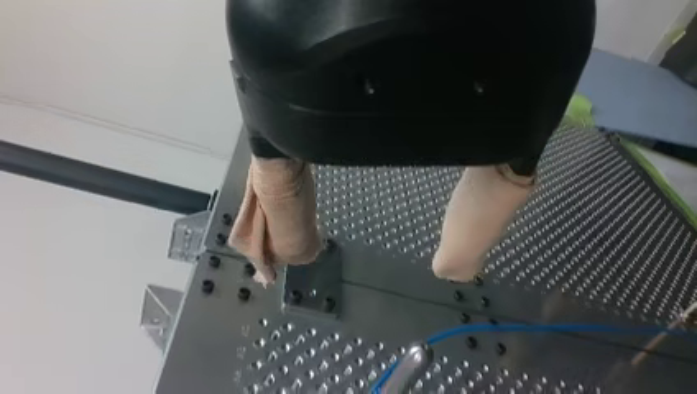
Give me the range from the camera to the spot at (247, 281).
429 millimetres
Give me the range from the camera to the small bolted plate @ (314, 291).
439 millimetres
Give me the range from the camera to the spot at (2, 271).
1151 millimetres
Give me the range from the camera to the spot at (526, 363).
469 millimetres
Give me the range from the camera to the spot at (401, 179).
666 millimetres
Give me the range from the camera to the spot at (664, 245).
785 millimetres
